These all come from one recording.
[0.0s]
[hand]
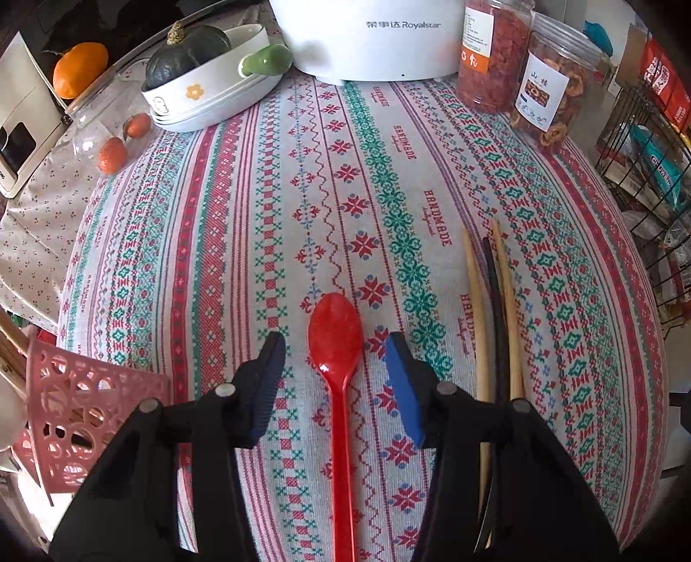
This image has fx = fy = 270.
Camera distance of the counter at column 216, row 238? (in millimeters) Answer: 168
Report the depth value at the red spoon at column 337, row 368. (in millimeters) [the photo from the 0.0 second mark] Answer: 120
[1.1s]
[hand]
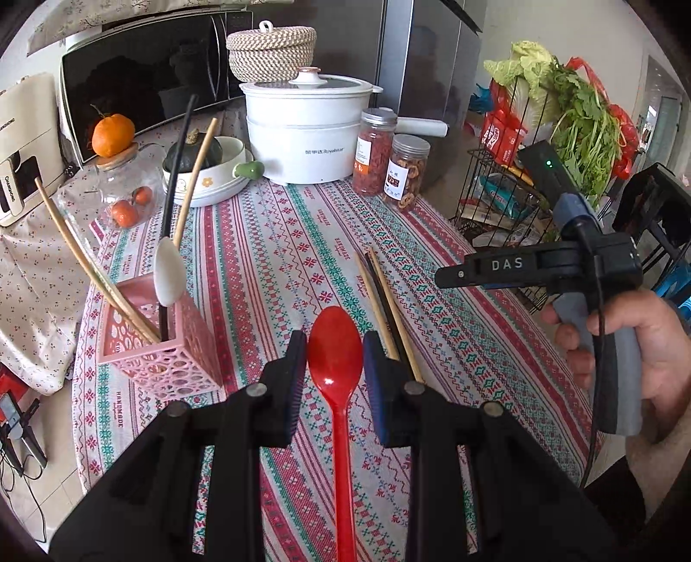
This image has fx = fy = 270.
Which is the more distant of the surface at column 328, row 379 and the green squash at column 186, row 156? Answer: green squash at column 186, row 156
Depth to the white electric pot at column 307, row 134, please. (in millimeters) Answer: 363
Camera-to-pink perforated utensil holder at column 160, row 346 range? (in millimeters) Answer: 139
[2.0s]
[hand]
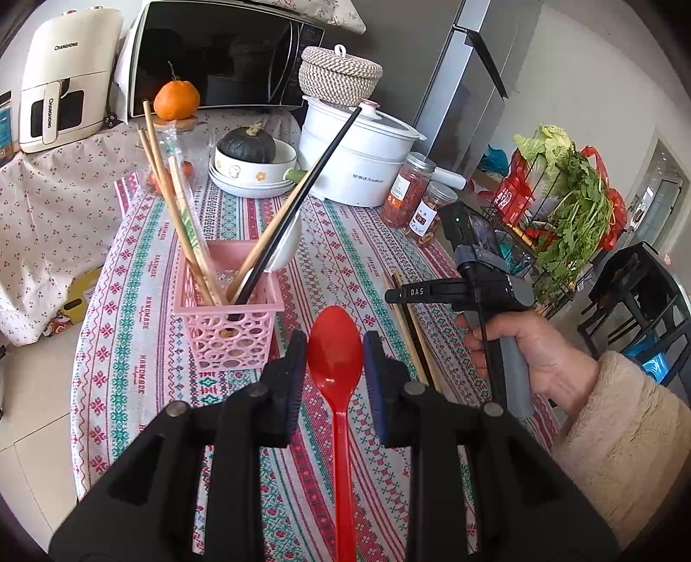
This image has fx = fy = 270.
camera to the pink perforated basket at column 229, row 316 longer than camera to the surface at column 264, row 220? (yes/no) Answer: No.
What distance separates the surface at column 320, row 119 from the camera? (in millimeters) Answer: 405
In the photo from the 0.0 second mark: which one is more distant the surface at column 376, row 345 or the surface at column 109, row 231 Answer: surface at column 109, row 231
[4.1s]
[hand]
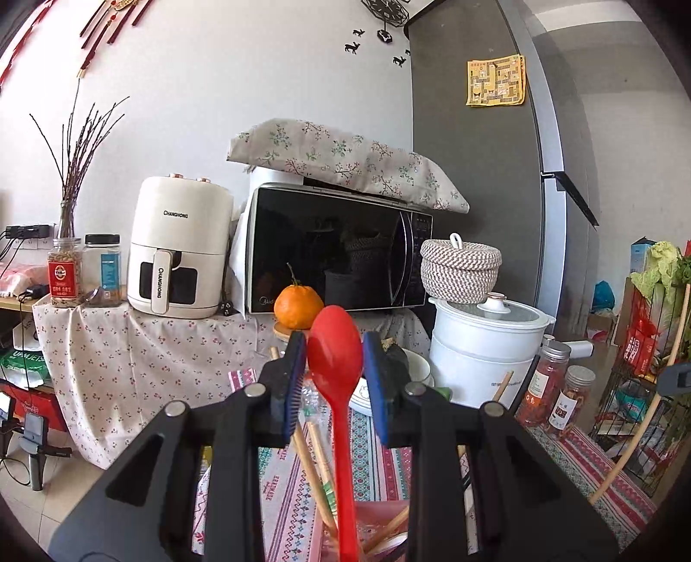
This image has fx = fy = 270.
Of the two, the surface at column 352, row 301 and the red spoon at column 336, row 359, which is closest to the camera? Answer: red spoon at column 336, row 359
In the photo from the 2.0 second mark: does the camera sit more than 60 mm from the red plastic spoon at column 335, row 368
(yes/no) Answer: Yes.
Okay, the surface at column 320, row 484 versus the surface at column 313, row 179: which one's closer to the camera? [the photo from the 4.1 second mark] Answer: surface at column 320, row 484
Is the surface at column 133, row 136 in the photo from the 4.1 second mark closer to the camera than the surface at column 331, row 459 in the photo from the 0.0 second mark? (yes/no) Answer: No.
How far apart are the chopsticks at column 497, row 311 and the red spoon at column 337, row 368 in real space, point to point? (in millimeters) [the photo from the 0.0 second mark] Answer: 88
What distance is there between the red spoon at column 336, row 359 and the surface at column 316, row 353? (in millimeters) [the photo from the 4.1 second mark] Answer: 9
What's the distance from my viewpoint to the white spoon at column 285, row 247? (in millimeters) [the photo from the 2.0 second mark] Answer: 170
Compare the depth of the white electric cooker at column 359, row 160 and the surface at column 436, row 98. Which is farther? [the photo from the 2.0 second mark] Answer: surface at column 436, row 98
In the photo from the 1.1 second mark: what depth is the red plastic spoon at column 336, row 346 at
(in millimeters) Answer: 119
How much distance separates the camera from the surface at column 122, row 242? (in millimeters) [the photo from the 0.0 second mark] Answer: 184
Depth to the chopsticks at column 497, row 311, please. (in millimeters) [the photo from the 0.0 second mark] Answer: 121
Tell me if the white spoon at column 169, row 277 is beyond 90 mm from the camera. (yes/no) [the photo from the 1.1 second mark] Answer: Yes.
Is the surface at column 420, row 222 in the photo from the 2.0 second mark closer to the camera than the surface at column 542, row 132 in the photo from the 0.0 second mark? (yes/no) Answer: No.
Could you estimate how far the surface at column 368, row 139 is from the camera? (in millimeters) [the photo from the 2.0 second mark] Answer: 398
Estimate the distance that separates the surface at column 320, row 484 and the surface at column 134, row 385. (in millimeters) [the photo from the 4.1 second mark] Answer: 518
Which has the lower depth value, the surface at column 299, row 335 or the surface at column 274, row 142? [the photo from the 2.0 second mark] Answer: surface at column 299, row 335
